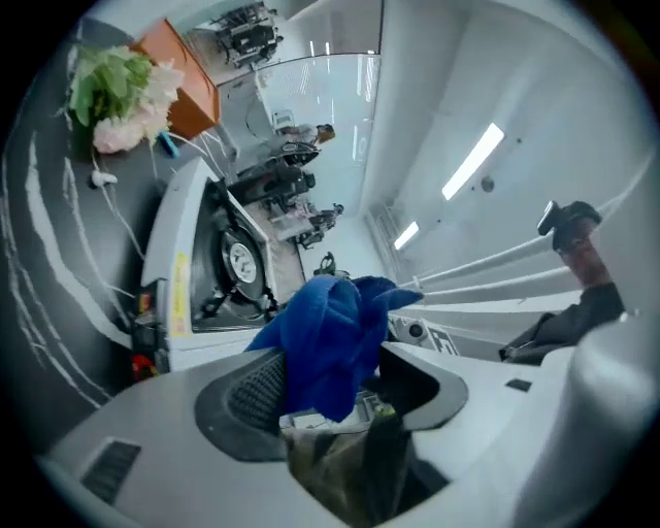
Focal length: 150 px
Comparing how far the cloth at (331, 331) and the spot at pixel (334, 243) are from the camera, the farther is the spot at pixel (334, 243).
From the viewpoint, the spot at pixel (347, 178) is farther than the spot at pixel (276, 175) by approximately 310.5 cm.
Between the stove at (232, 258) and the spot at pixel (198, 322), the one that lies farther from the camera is the stove at (232, 258).
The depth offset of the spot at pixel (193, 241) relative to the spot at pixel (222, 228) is -6.1 cm.
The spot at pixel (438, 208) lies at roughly 263.5 cm from the camera.
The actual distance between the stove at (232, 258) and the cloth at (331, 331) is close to 19.8 cm.
